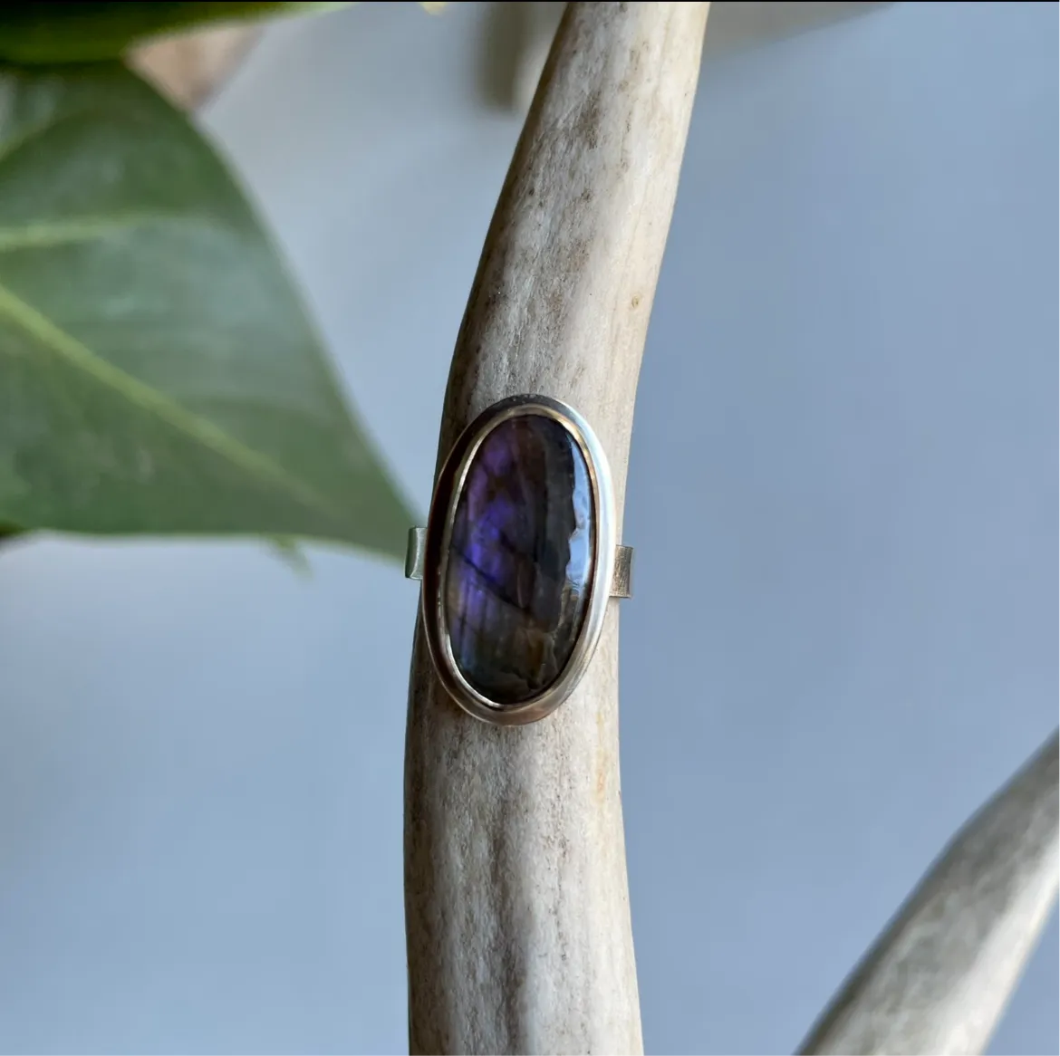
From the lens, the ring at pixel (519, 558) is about 14 centimeters away.
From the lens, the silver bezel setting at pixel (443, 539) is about 14 centimeters away.
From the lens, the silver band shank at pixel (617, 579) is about 14 centimeters away.
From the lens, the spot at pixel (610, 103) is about 14 centimeters away.
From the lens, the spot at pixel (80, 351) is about 17 centimeters away.
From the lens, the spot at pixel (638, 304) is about 14 centimeters away.
